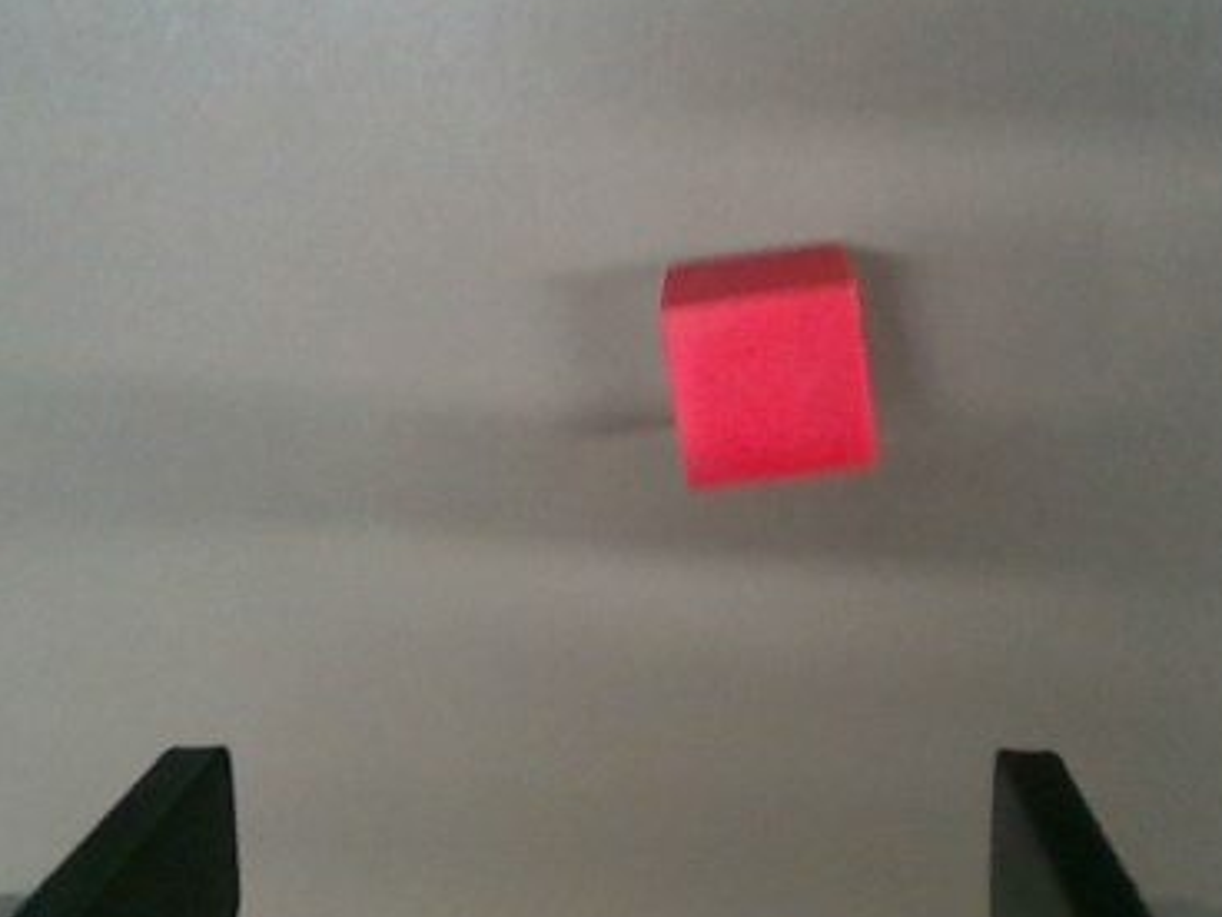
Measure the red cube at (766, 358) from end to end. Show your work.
True span ≈ 4.2 cm
Edges: (753, 256), (782, 477)
Span in pixels = sqrt((782 - 753)^2 + (477 - 256)^2) = 223 px
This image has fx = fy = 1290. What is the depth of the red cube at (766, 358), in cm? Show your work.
Depth = focal length * true span / span in pixels = 1290 * 4.2 / 223 = 24.3 cm
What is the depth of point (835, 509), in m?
0.27
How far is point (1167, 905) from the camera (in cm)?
29.6
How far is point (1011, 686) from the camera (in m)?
0.28
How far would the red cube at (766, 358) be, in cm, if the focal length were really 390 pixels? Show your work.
Depth = focal length * true span / span in pixels = 390 * 4.2 / 223 = 7.3 cm
